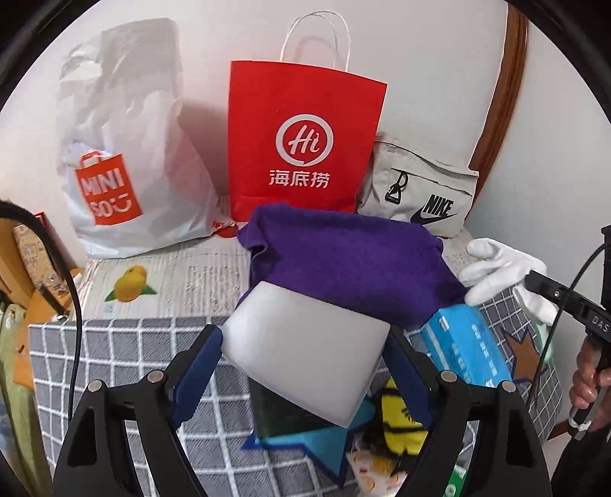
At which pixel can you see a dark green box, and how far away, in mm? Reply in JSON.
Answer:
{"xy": [279, 415], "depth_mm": 156}

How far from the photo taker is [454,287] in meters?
0.33

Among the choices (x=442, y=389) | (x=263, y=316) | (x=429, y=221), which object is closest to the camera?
(x=442, y=389)

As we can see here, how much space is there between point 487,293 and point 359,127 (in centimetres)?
28.7

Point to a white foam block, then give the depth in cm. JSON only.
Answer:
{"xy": [306, 348], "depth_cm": 10.6}

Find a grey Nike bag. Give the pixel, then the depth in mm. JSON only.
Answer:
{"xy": [420, 191], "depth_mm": 405}

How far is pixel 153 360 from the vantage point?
0.21m

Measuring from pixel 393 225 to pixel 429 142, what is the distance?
1.024 ft

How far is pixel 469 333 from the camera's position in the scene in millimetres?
238

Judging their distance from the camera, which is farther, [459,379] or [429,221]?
[429,221]

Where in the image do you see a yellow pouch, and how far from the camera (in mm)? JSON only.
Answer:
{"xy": [399, 415], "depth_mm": 197}

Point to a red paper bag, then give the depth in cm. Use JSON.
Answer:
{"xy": [302, 142], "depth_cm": 31.4}

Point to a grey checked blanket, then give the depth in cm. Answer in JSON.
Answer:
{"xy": [115, 352], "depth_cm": 19.5}

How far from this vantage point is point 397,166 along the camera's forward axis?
1.278 ft

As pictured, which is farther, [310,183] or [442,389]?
[310,183]

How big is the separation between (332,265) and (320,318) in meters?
0.25

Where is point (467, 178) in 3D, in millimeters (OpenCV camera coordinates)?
(406, -212, 439)

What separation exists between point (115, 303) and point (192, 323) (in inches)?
5.34

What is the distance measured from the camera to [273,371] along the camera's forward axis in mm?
100

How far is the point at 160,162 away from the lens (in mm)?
211

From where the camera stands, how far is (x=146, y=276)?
0.952ft

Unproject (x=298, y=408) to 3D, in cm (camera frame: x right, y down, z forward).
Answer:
(-0.3, 11.3, 16.1)

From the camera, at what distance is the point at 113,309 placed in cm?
24.1
